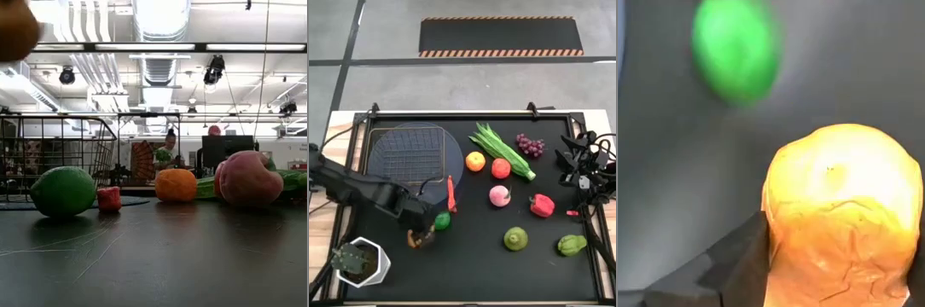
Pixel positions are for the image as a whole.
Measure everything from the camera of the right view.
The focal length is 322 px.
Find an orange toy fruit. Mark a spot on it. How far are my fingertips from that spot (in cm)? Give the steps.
Where the fingertips would meet: pixel (835, 226), depth ≈ 11.0 cm
Orange toy fruit: pixel (844, 222), depth ≈ 8.2 cm
Forward = object depth - fingertip depth = 8.2 - 11.0 = -2.8 cm
Right of the fingertips ≈ 0.0 cm
Down from the fingertips ≈ -0.6 cm
Distance = sqrt(forward^2 + right^2 + down^2) = sqrt((-2.8)^2 + 0.0^2 + (-0.6)^2) = 2.9 cm
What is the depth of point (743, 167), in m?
0.27
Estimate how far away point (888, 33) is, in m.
0.28
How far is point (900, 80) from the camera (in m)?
0.29
